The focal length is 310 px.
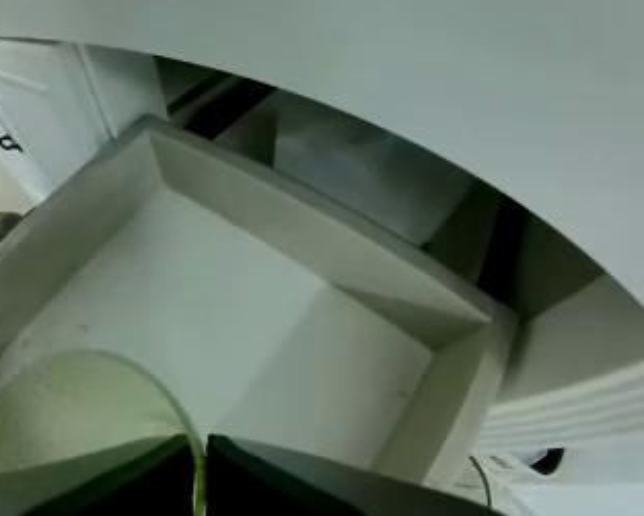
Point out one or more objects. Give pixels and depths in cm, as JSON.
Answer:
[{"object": "drawer", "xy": [239, 282], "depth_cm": 18.8}, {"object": "pale green round plate", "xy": [70, 401], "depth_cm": 9.1}]

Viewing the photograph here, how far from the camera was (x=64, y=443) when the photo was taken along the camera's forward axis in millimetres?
87

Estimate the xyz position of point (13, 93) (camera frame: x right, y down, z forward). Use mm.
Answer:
(-268, -169, 179)

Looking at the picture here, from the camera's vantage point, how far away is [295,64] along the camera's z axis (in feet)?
0.272

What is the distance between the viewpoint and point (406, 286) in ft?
0.536

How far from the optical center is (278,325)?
18.1cm

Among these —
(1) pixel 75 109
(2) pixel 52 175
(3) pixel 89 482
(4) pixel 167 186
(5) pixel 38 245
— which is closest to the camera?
(3) pixel 89 482

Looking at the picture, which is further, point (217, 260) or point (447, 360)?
point (217, 260)

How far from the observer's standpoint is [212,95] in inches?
10.11

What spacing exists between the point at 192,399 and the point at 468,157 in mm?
166

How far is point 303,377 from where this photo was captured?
0.560 ft

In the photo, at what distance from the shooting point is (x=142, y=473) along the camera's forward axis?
0.199 feet

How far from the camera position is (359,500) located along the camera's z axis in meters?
0.066

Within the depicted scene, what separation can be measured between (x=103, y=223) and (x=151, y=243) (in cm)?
3.7

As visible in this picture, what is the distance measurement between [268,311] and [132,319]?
0.282ft

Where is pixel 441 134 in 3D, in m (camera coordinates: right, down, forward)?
(0.031, -0.031, 0.080)

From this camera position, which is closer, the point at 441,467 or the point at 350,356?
the point at 441,467

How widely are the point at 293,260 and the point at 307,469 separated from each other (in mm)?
135
